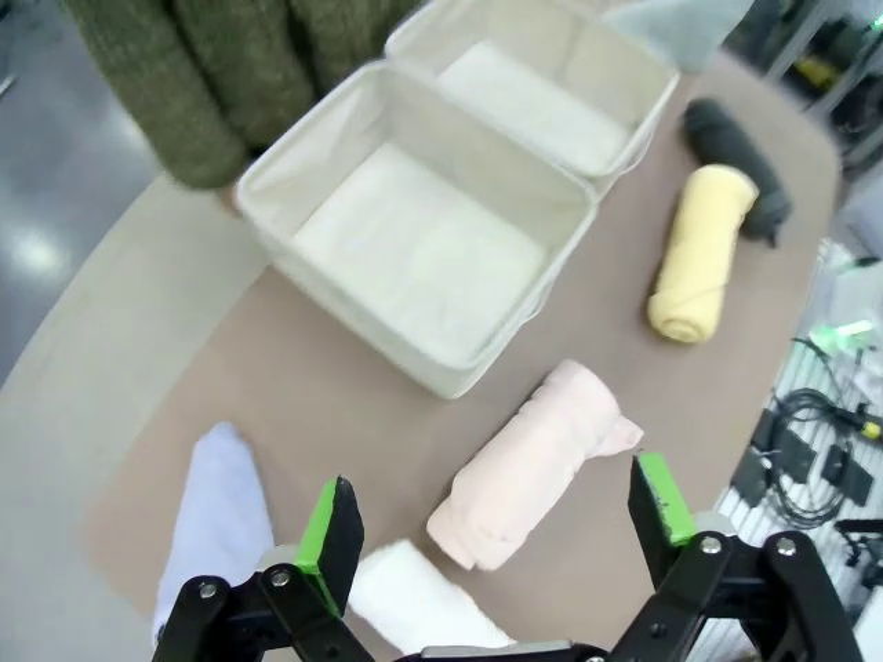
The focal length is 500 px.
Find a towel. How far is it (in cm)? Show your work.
Pixel: (569, 424)
Edge pixels: (441, 545), (610, 393)
Size in pixels = √((610 − 441)² + (545 − 393)²) = 227 px
Physical size ≈ 21.6 cm
Depth = focal length × physical size / size in pixels = 500 × 21.6 / 227 = 47.6 cm
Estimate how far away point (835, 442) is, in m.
0.670
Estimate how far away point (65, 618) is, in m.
1.136
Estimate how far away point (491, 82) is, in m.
0.623
